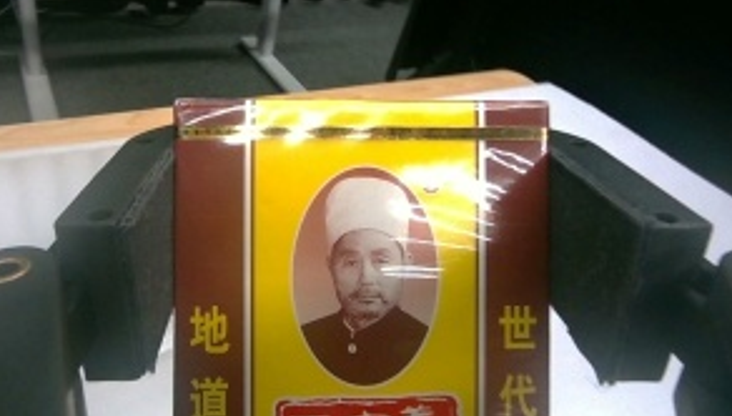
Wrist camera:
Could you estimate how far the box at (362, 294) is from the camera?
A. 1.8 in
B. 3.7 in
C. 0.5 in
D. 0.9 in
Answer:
B
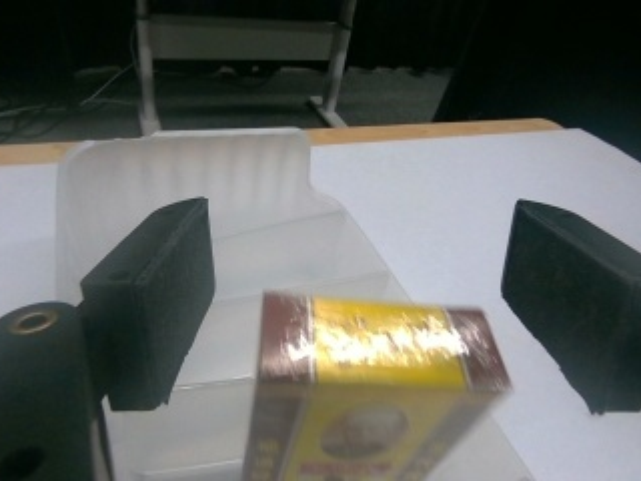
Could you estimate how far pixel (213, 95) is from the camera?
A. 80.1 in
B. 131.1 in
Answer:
A
